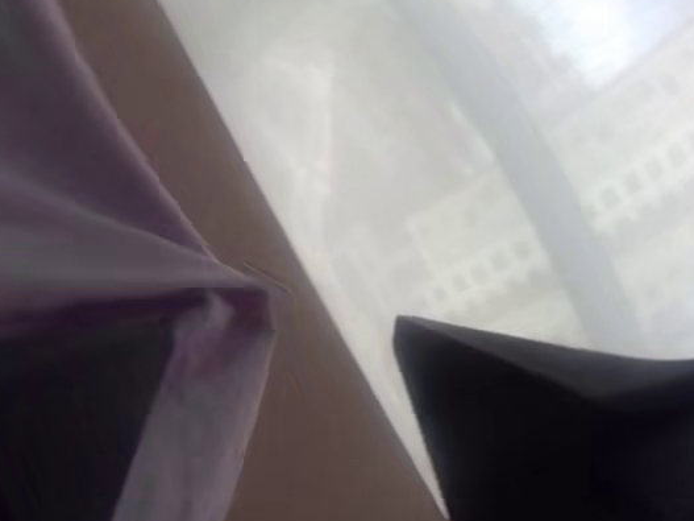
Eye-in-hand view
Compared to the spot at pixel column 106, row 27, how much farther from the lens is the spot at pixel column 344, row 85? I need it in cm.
23.4 centimeters
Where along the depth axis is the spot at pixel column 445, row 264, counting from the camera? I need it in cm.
56.0 centimeters
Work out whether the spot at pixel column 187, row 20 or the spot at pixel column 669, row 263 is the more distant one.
the spot at pixel column 187, row 20
